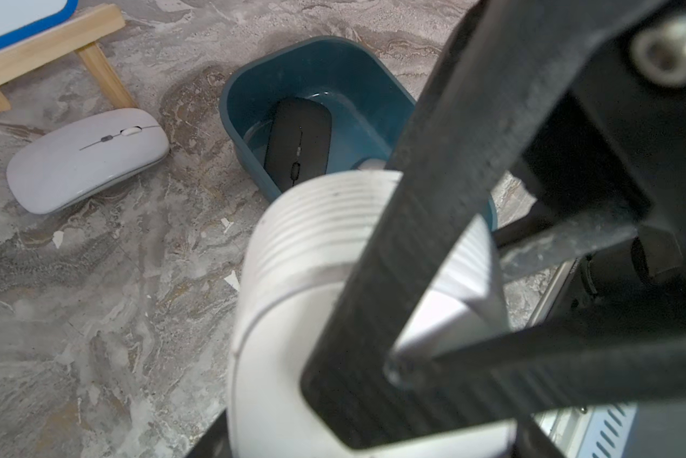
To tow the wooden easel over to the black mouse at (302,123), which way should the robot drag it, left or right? right
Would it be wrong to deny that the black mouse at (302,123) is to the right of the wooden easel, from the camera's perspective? yes
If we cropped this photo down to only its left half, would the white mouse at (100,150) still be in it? yes
